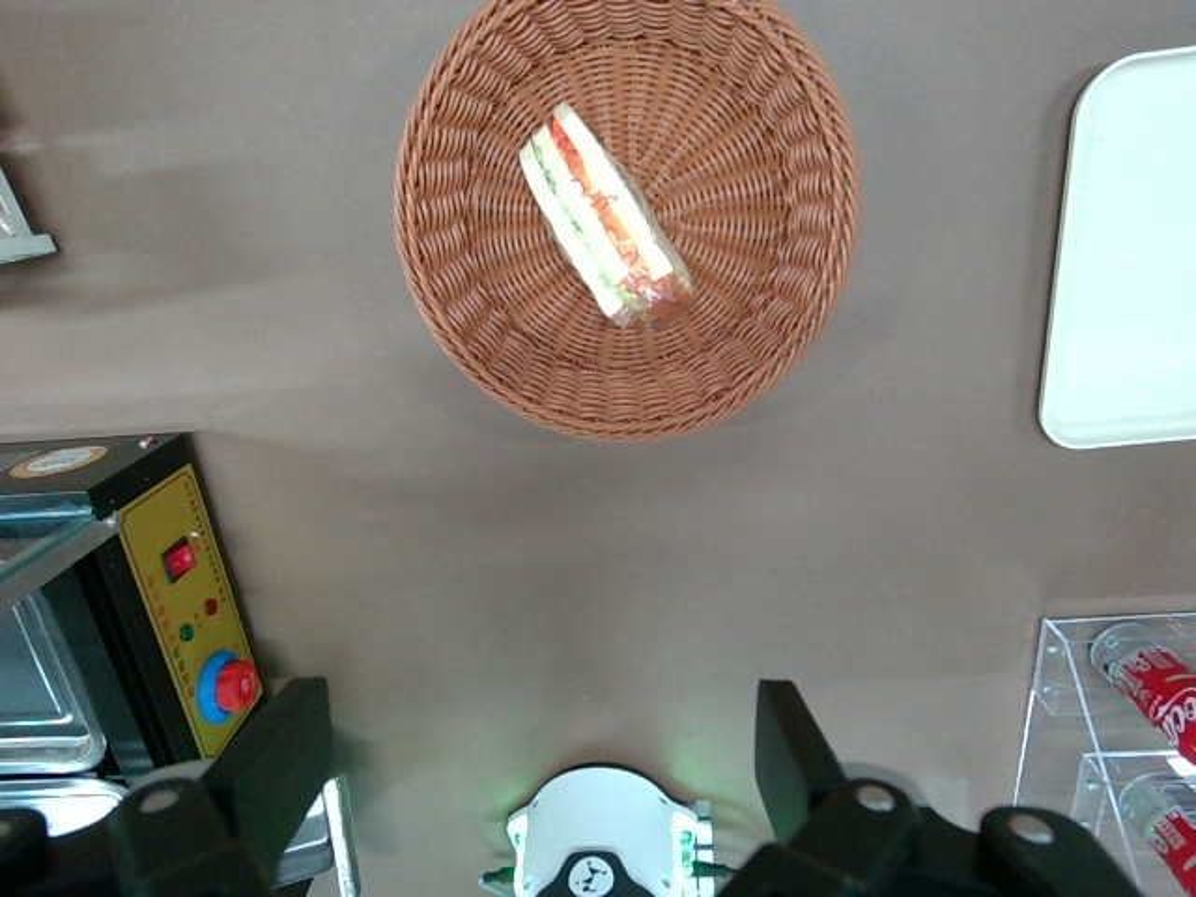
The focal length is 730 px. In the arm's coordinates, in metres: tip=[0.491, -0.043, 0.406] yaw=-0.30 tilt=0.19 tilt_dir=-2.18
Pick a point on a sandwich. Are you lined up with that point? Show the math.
Sandwich: pixel (602, 210)
Going straight down, the gripper lands at: (615, 345)
Gap right in the picture ≈ -0.005 m
Gap up in the picture ≈ 0.096 m
Picture right, in the arm's axes = (cos(yaw), sin(yaw)) = (cos(-0.30), sin(-0.30)) = (0.955, -0.296)
Picture up, in the arm's axes = (-sin(yaw), cos(yaw)) = (0.296, 0.955)
Move = gap right × picture right + gap up × picture up = -0.005 × (0.955, -0.296) + 0.096 × (0.296, 0.955) = (0.024, 0.093) m
Goal = tip + move = (0.491, -0.043) + (0.024, 0.093) = (0.515, 0.050) m
Distance to move = √(0.024² + 0.093²) = 0.096 m
Lined up (within 0.02 m)? 0.096 ≥ 0.02, so no
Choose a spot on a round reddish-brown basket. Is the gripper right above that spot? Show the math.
Round reddish-brown basket: pixel (468, 316)
Going straight down, the gripper lands at: (615, 345)
Gap right in the picture ≈ -0.103 m
Gap up in the picture ≈ 0.025 m
Picture right, in the arm's axes = (cos(yaw), sin(yaw)) = (cos(-0.30), sin(-0.30)) = (0.955, -0.296)
Picture up, in the arm's axes = (-sin(yaw), cos(yaw)) = (0.296, 0.955)
Move = gap right × picture right + gap up × picture up = -0.103 × (0.955, -0.296) + 0.025 × (0.296, 0.955) = (-0.091, 0.054) m
Goal = tip + move = (0.491, -0.043) + (-0.091, 0.054) = (0.400, 0.011) m
Distance to move = √((-0.091)² + 0.054²) = 0.106 m
Lined up (within 0.02 m)? 0.106 ≥ 0.02, so no
